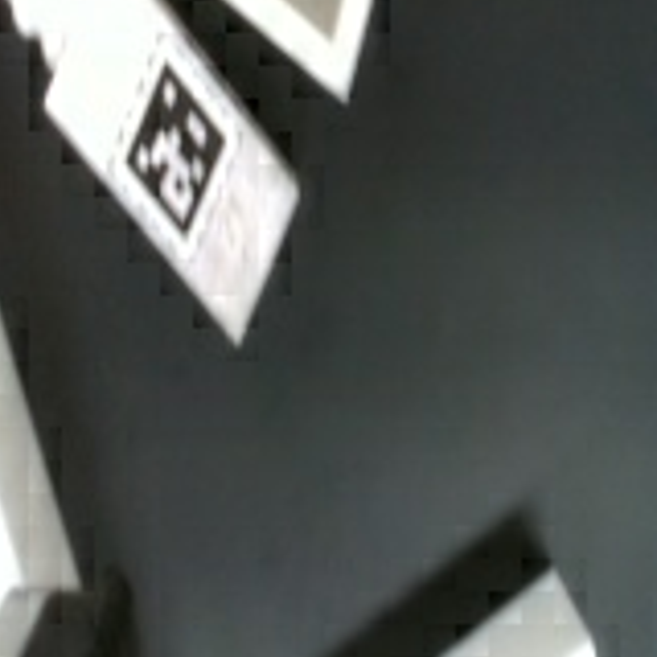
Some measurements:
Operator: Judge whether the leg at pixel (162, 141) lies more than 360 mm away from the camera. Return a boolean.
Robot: false
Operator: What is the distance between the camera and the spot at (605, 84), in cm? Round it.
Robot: I'd say 22 cm.
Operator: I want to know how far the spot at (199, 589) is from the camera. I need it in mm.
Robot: It's about 227 mm away.
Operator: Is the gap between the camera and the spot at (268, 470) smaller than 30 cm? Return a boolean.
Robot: true
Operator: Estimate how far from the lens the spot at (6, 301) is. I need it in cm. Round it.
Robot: Somewhere near 21 cm.
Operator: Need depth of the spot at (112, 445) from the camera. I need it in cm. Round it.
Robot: Roughly 22 cm.
